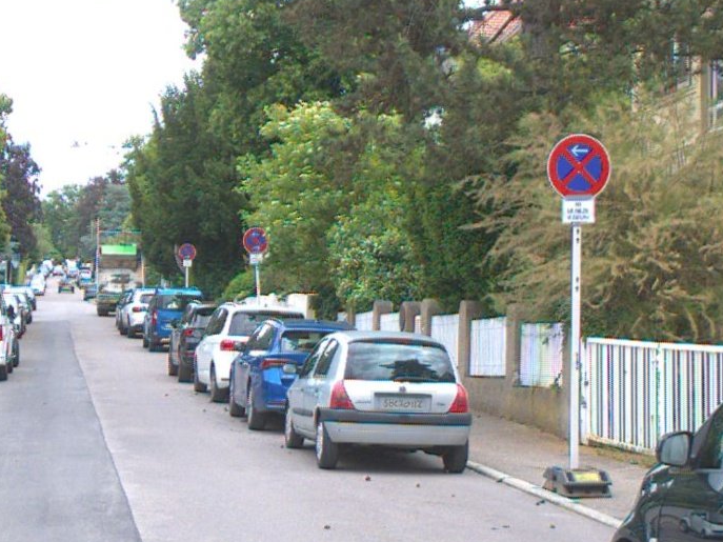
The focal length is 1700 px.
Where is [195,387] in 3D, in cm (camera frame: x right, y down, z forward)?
(-320, 216, 3268)

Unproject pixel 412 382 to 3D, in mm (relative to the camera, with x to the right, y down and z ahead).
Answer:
(520, 1111, 17948)

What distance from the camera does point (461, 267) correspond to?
2657cm

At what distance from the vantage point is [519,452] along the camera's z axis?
20.7 meters

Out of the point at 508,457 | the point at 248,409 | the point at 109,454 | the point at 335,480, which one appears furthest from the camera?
the point at 248,409

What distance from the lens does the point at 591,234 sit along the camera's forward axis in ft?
73.5

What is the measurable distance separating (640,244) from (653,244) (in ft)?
0.46

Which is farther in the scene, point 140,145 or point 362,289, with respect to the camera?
point 140,145

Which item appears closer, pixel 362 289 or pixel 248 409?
pixel 248 409

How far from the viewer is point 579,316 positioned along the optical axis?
70.3ft

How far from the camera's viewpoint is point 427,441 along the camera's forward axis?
17921 mm

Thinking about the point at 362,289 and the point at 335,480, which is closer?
the point at 335,480

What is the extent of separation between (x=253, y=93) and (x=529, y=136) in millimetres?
35134

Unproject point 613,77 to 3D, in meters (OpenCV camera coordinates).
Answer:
(3.50, -2.59, 24.63)

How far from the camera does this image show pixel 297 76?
5680 centimetres

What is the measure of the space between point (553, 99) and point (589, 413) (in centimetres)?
779

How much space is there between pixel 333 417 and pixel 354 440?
1.47ft

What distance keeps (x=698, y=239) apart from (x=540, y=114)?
3.34 meters

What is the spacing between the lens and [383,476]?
685 inches

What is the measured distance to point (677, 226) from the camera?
70.7 ft

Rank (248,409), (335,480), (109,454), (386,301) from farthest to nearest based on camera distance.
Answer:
(386,301)
(248,409)
(109,454)
(335,480)

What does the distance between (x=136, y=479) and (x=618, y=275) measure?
7.86 metres

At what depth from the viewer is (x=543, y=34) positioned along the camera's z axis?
1042 inches
